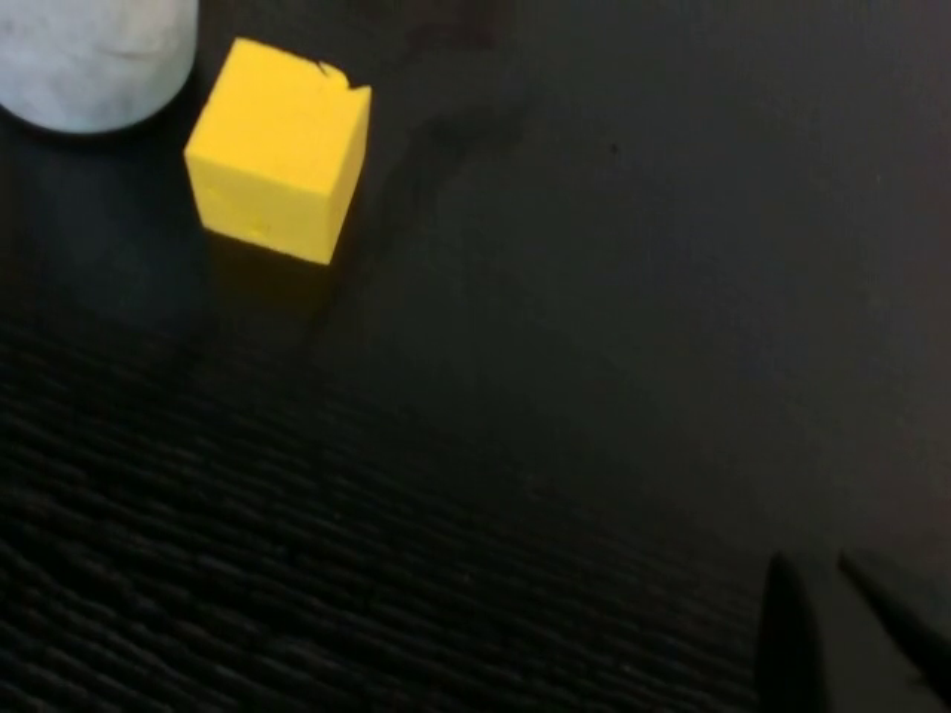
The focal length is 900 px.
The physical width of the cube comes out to 4.5 cm.
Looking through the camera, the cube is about 22.1 cm away.
